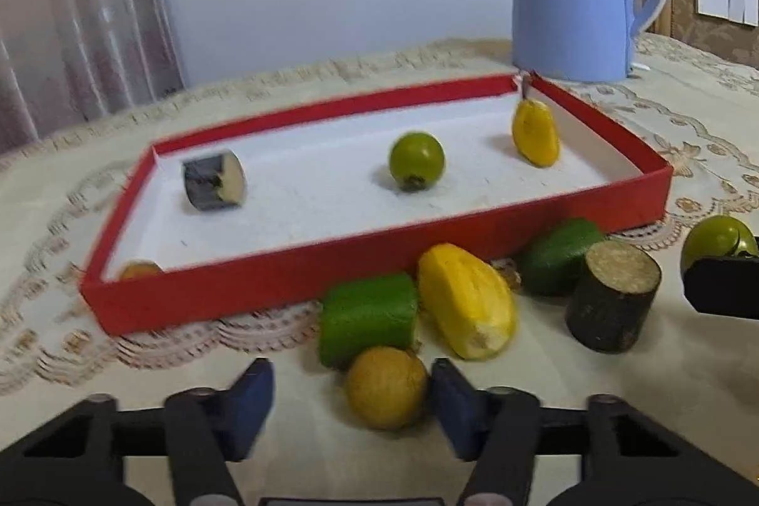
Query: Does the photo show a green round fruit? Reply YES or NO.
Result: YES
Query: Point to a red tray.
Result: (256, 282)
